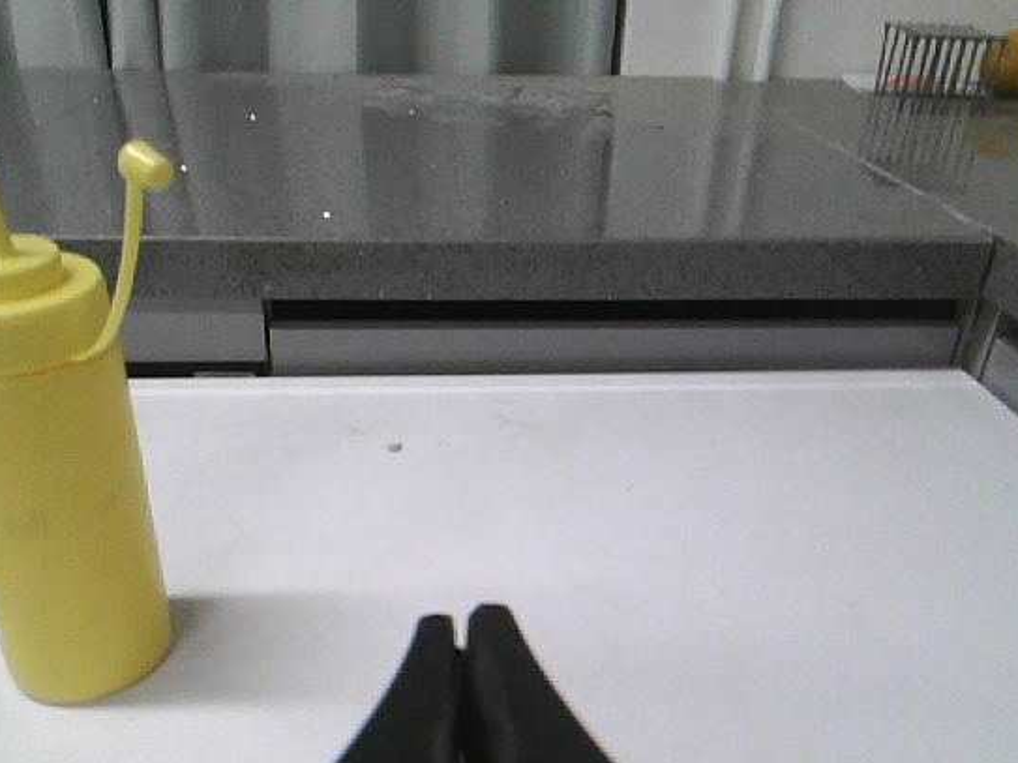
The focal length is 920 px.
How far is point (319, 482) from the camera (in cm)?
49.4
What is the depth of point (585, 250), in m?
0.561
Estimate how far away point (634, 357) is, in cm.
61.9
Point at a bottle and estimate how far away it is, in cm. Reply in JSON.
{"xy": [12, 323], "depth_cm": 28.0}
